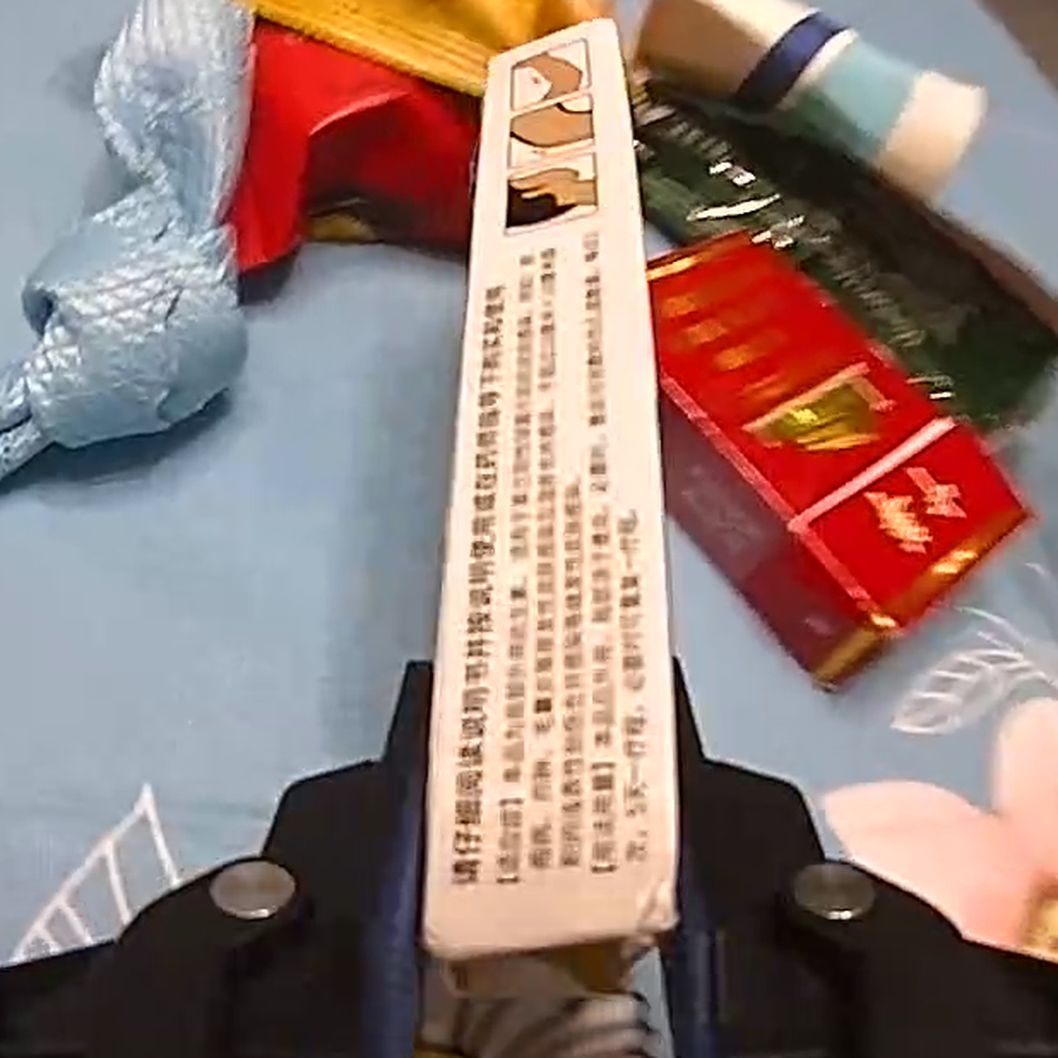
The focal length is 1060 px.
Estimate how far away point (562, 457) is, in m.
0.110
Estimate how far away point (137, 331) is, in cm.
16.1
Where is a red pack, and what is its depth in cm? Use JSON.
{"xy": [819, 461], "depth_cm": 19.0}
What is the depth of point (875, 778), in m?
0.174
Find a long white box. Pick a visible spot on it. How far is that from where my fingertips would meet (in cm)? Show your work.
Where the fingertips would meet: pixel (533, 707), depth ≈ 13.1 cm
Long white box: pixel (562, 495), depth ≈ 10.8 cm
Ahead = object depth − fingertip depth = 10.8 − 13.1 = -2.3 cm
Right of the fingertips ≈ 0.3 cm
Down from the fingertips ≈ -2.8 cm
Total distance = √(ahead² + right² + down²) = √((-2.3)² + 0.3² + (-2.8)²) = 3.6 cm
